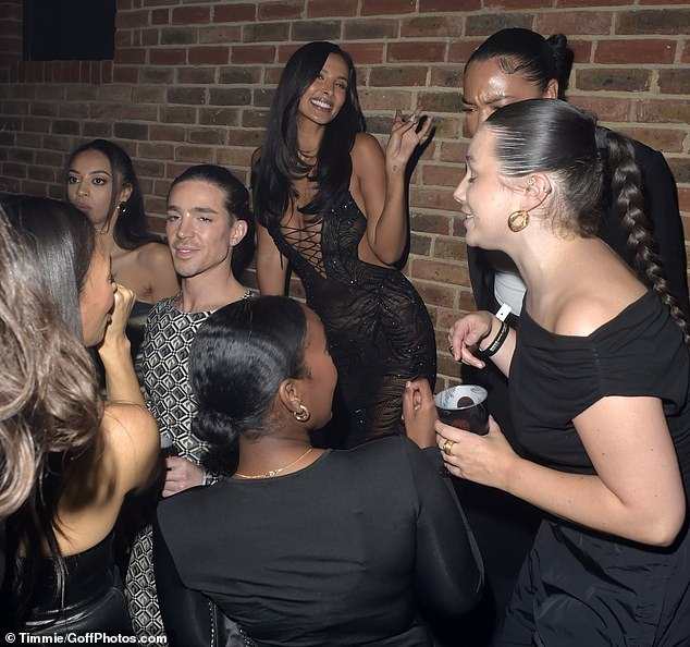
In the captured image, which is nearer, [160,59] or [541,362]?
[541,362]

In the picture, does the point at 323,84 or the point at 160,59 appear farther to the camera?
the point at 160,59

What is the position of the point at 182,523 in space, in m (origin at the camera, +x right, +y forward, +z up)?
(-0.33, 1.44, -0.40)

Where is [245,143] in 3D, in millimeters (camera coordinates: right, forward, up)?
(-514, 3699, 929)

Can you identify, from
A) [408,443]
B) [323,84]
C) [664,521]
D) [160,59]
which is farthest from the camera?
[160,59]

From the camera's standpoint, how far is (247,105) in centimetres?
367

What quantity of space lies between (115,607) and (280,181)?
198cm

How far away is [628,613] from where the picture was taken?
1.48 meters

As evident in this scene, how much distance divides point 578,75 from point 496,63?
560mm

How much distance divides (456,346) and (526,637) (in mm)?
764

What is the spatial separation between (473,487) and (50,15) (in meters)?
4.02

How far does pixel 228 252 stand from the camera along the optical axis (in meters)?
2.56

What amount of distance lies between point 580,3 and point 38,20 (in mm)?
3668

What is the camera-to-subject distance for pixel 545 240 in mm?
1482

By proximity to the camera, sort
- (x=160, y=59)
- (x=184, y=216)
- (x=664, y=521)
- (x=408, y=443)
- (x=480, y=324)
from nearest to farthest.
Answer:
(x=664, y=521) → (x=408, y=443) → (x=480, y=324) → (x=184, y=216) → (x=160, y=59)

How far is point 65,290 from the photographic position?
1328 millimetres

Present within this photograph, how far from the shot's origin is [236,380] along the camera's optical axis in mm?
1562

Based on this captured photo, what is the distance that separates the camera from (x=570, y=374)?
1332mm

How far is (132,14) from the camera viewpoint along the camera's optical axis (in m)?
4.12

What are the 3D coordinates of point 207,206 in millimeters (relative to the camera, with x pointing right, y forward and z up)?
(-490, 2553, 416)

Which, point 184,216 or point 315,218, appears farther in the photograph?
point 315,218

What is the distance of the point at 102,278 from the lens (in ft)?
5.03

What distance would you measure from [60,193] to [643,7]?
139 inches
